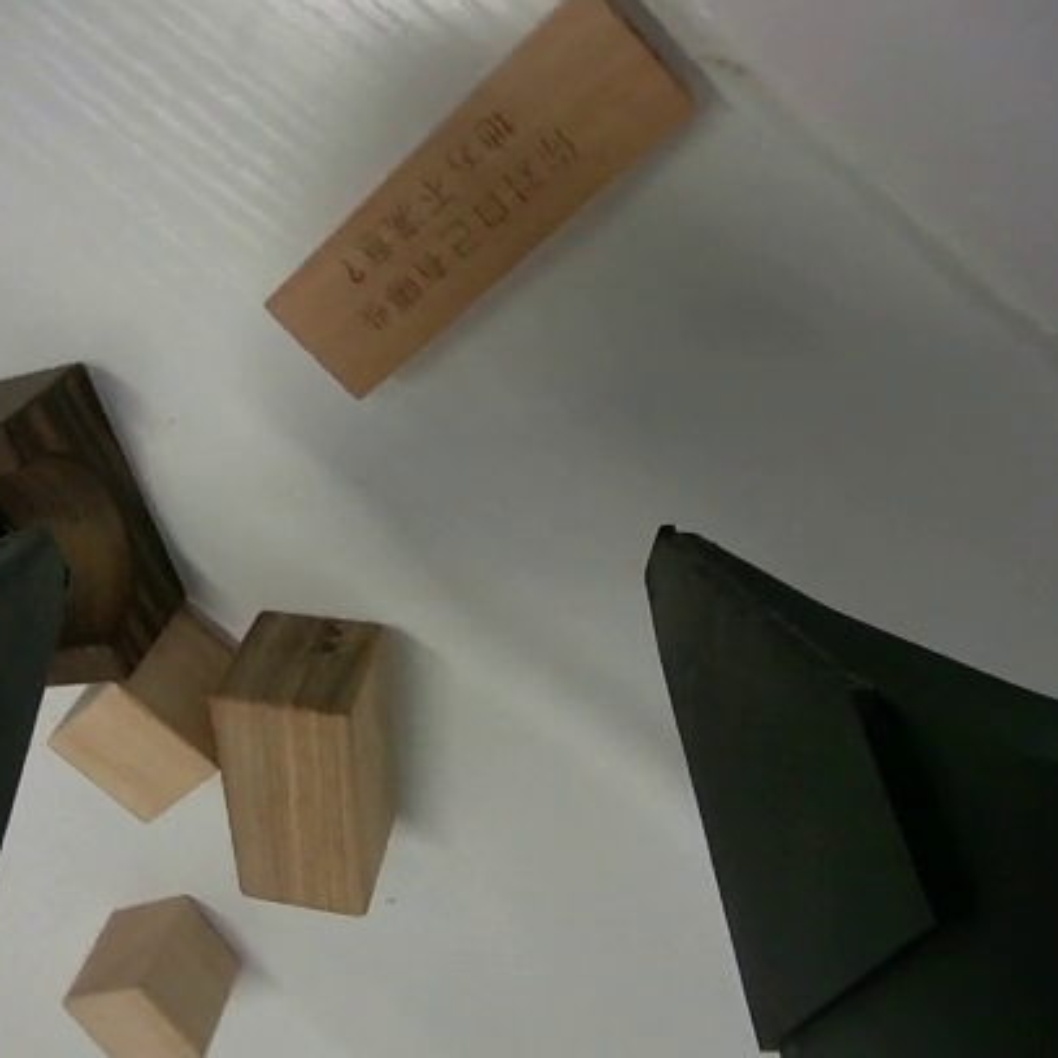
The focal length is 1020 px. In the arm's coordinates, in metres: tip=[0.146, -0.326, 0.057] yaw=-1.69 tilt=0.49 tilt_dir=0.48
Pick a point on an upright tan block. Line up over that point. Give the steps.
Upright tan block: at (305, 760)
Where the gripper would land: (438, 414)
Gap right in the picture ≈ -0.019 m
Gap up in the picture ≈ -0.066 m
Picture right, in the arm's axes = (cos(yaw), sin(yaw)) = (cos(-1.69), sin(-1.69)) = (-0.119, -0.993)
Picture up, in the arm's axes = (-sin(yaw), cos(yaw)) = (0.993, -0.119)
Move = gap right × picture right + gap up × picture up = -0.019 × (-0.119, -0.993) + (-0.066) × (0.993, -0.119) = (-0.063, 0.027) m
Target = tip + move = (0.146, -0.326) + (-0.063, 0.027) = (0.083, -0.299) m
Length of the move = √((-0.063)² + 0.027²) = 0.069 m
Lined up to begin with (within 0.02 m)? 0.069 ≥ 0.02, so no
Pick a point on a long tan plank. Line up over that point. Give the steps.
Long tan plank: at (487, 188)
Where the gripper would land: (438, 414)
Gap right in the picture ≈ 0.011 m
Gap up in the picture ≈ 0.047 m
Picture right, in the arm's axes = (cos(yaw), sin(yaw)) = (cos(-1.69), sin(-1.69)) = (-0.119, -0.993)
Picture up, in the arm's axes = (-sin(yaw), cos(yaw)) = (0.993, -0.119)
Move = gap right × picture right + gap up × picture up = 0.011 × (-0.119, -0.993) + 0.047 × (0.993, -0.119) = (0.045, -0.017) m
Target = tip + move = (0.146, -0.326) + (0.045, -0.017) = (0.191, -0.343) m
Length of the move = √(0.045² + (-0.017)²) = 0.048 m
Lined up to begin with (within 0.02 m)? 0.048 ≥ 0.02, so no
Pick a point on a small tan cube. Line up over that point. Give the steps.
Small tan cube: at (144, 713)
Where the gripper would land: (438, 414)
Gap right in the picture ≈ -0.053 m
Gap up in the picture ≈ -0.060 m
Picture right, in the arm's axes = (cos(yaw), sin(yaw)) = (cos(-1.69), sin(-1.69)) = (-0.119, -0.993)
Picture up, in the arm's axes = (-sin(yaw), cos(yaw)) = (0.993, -0.119)
Move = gap right × picture right + gap up × picture up = -0.053 × (-0.119, -0.993) + (-0.060) × (0.993, -0.119) = (-0.053, 0.060) m
Target = tip + move = (0.146, -0.326) + (-0.053, 0.060) = (0.093, -0.266) m
Length of the move = √((-0.053)² + 0.060²) = 0.080 m
Lined up to begin with (within 0.02 m)? 0.080 ≥ 0.02, so no
